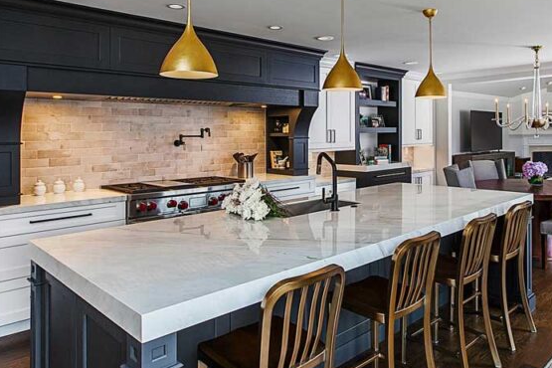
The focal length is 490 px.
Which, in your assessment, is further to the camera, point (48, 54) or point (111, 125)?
point (111, 125)

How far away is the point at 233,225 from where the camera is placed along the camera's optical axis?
2542 mm

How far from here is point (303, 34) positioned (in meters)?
4.53

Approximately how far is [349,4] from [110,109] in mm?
2229

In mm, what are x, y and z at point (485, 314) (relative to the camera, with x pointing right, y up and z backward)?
(1223, -763, -2840)

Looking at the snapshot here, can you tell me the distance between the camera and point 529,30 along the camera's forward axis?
447cm

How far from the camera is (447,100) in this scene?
306 inches

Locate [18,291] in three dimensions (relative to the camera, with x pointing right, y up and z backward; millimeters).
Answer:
(-1793, -752, -3398)

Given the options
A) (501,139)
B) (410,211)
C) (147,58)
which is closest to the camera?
(410,211)

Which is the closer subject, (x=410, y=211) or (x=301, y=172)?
(x=410, y=211)

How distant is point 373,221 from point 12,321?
8.44 feet

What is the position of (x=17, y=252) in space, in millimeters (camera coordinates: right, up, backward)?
(-1776, -468, -3358)

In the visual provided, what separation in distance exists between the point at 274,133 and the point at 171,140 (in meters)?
1.28

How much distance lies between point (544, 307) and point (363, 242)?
95.5 inches

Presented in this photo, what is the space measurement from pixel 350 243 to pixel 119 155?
2921 millimetres

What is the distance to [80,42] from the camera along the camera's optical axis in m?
3.56

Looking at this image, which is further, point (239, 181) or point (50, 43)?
point (239, 181)

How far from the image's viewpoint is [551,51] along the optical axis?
554 centimetres

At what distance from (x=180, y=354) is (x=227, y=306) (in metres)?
0.60

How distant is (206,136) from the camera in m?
5.04

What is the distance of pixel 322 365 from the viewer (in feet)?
8.62

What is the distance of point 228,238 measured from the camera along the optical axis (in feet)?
7.33

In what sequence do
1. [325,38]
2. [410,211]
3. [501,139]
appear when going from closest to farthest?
[410,211]
[325,38]
[501,139]
